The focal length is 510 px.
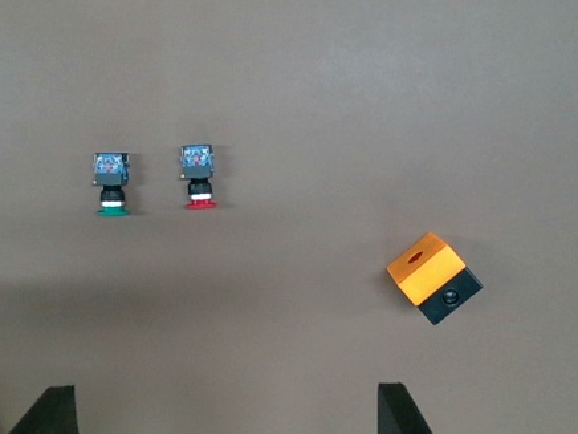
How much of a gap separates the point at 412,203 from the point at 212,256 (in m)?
0.261

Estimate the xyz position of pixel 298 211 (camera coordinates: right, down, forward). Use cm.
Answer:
(1.2, -0.7, 64.8)

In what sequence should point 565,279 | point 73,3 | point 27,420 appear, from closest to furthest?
point 27,420, point 73,3, point 565,279

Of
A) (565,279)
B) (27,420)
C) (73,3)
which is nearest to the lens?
(27,420)

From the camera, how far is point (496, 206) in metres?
0.646

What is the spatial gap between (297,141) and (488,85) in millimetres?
237

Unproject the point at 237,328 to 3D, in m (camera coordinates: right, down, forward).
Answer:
(-0.068, 0.146, 0.674)

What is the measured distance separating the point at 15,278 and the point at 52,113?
0.224m

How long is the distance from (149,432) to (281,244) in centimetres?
32.2

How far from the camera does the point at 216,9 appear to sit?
23.77 inches

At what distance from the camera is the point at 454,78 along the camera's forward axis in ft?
2.031

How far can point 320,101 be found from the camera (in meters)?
0.624

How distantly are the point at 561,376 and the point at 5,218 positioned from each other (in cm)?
75.2

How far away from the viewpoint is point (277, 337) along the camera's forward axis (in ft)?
2.221

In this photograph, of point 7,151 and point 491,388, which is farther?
point 491,388

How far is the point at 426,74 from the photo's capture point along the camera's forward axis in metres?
0.619

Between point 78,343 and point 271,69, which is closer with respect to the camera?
point 271,69

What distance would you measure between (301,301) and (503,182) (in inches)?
11.44

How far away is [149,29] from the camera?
607mm

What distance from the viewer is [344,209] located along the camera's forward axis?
647 mm

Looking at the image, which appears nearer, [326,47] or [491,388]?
[326,47]

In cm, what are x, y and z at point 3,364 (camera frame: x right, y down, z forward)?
(-39.0, 20.1, 68.0)

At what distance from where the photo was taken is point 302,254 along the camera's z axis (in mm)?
657
